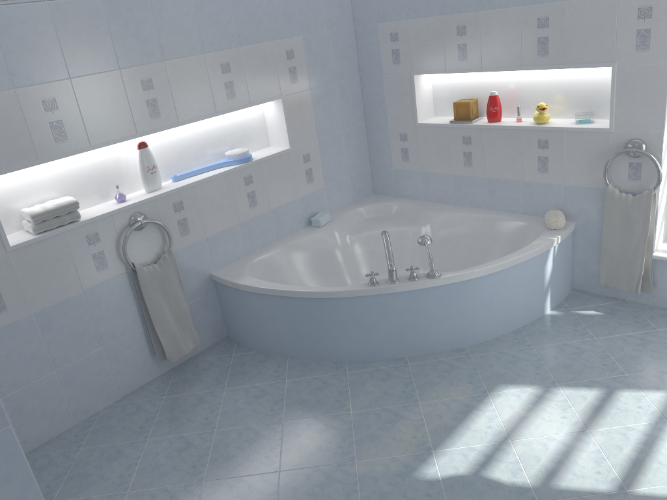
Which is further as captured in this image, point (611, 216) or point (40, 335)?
point (611, 216)

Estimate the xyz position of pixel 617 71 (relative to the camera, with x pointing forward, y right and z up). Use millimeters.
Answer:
(2955, 1451, 911)

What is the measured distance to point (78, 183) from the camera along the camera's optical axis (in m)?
2.99

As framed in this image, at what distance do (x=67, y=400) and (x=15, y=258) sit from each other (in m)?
0.79

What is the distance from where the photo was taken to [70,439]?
290cm

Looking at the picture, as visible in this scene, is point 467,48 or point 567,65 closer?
point 567,65

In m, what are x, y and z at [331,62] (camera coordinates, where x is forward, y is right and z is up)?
(3.88, -0.02, 1.26)

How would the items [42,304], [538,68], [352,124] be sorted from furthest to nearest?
[352,124] → [538,68] → [42,304]

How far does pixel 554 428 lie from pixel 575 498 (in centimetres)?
39

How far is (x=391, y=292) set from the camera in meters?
2.99

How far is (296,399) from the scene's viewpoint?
2942 millimetres

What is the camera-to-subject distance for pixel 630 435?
240 centimetres

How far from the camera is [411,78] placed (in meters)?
3.82

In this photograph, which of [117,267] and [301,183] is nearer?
[117,267]

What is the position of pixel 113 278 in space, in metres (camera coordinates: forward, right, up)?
(3.01, -1.15, -0.15)

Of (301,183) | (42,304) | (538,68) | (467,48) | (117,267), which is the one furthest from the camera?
(301,183)

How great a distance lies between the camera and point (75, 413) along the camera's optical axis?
2.99 m

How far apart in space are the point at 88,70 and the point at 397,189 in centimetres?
226

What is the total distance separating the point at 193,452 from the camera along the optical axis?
2680 millimetres

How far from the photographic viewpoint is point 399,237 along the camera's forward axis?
13.0ft

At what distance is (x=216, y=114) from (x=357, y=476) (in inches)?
81.9

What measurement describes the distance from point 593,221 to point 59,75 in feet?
9.54

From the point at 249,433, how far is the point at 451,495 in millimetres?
994
